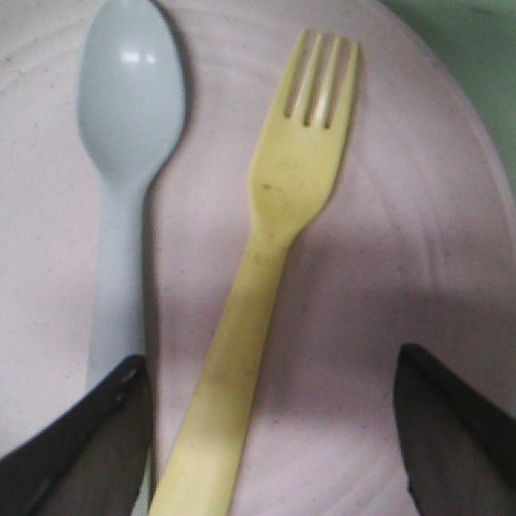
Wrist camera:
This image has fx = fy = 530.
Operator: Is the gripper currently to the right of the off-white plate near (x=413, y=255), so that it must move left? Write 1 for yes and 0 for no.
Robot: 0
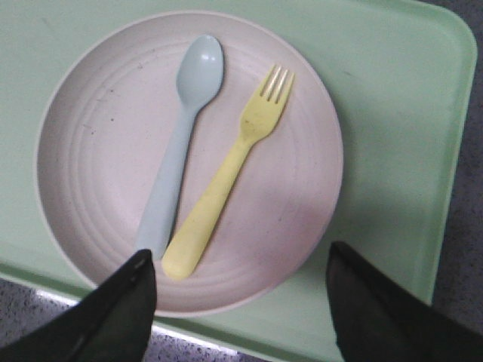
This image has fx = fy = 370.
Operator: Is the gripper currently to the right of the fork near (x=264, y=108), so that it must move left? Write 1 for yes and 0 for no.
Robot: 0
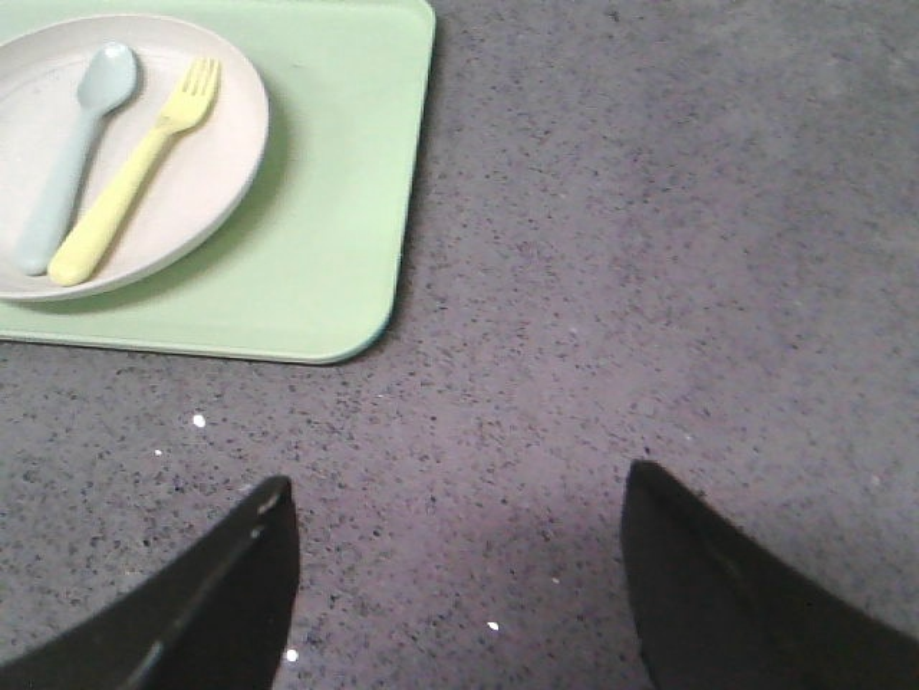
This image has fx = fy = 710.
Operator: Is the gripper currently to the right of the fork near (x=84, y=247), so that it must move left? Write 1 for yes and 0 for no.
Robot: 1
